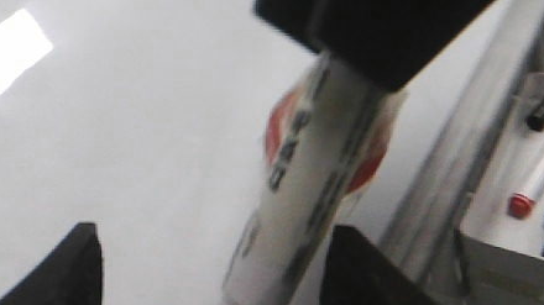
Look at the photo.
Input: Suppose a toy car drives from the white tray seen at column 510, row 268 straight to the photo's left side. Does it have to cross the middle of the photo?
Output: Yes
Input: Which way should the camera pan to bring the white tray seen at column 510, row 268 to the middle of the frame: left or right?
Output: Right
